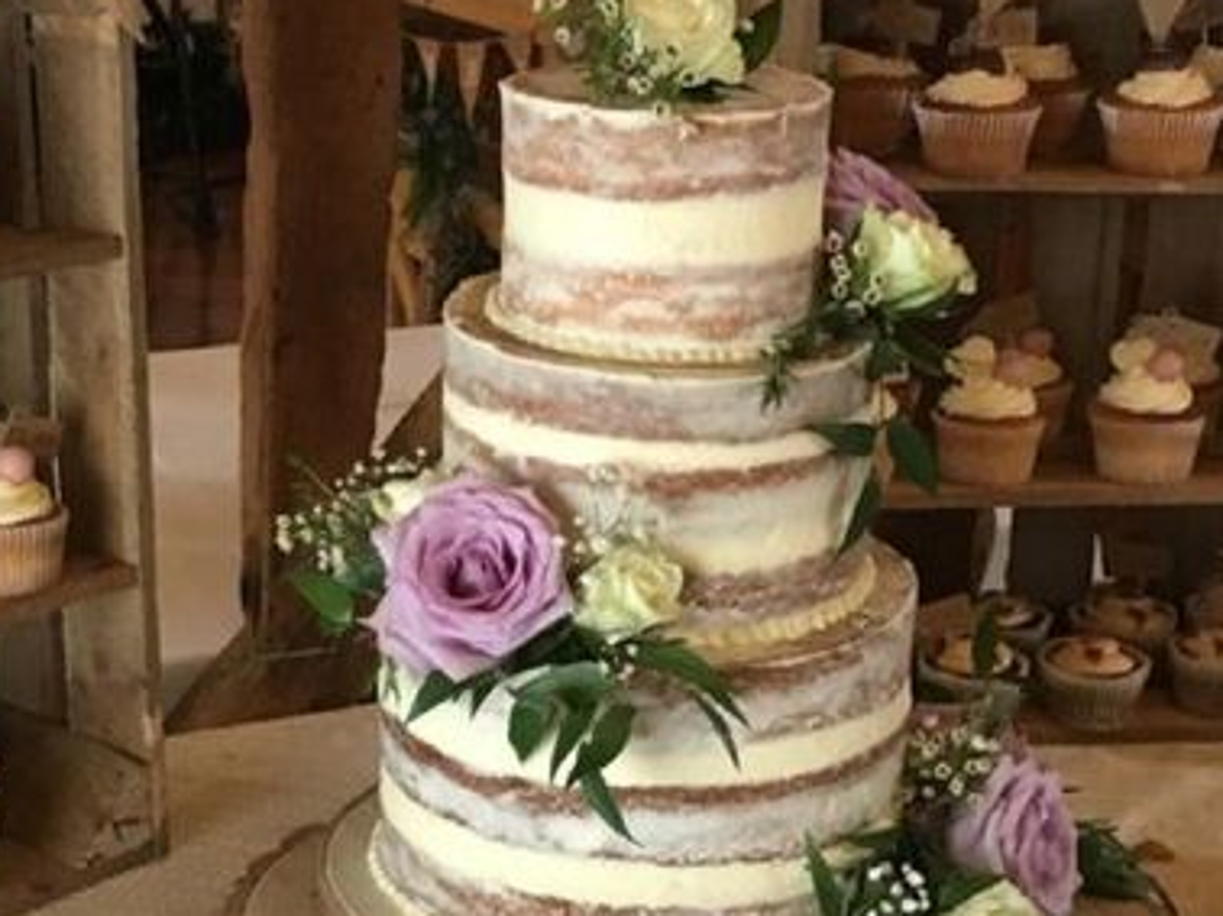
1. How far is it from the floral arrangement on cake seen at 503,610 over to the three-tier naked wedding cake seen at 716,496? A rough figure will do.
0.1 metres
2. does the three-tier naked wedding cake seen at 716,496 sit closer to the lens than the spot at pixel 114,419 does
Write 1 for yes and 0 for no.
1
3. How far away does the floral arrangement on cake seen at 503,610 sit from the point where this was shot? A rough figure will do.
1.7 metres
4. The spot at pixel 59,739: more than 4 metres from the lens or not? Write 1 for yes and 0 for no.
0
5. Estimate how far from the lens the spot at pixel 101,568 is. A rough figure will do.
2.0 metres
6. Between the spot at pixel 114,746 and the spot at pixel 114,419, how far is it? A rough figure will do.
0.2 metres
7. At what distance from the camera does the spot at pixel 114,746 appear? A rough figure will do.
2.1 metres
